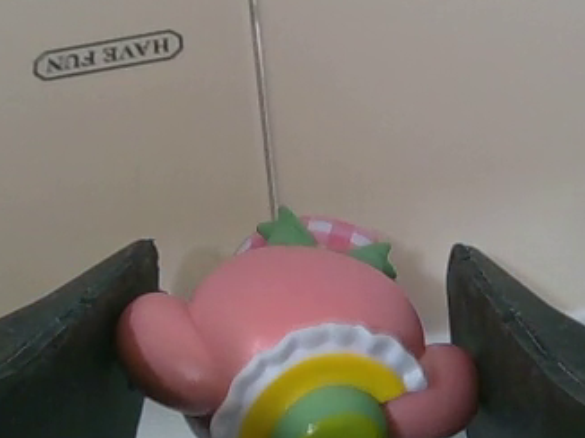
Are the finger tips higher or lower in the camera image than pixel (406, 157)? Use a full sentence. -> In the camera image, the finger tips appear lower than pixel (406, 157).
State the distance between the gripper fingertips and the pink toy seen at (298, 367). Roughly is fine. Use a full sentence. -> The distance from the fingertips to the pink toy seen at (298, 367) is 5 cm.
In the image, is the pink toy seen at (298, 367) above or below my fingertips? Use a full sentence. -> In the image, the pink toy seen at (298, 367) is below the fingertips.
